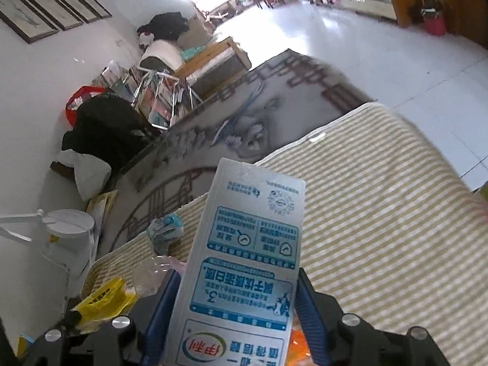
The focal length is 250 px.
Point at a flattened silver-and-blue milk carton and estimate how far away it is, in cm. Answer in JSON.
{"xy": [241, 280], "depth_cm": 10.3}
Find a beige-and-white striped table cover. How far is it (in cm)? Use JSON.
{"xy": [389, 241], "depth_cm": 21.9}
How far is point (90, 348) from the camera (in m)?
0.063
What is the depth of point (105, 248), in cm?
56.1
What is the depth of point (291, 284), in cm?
10.6
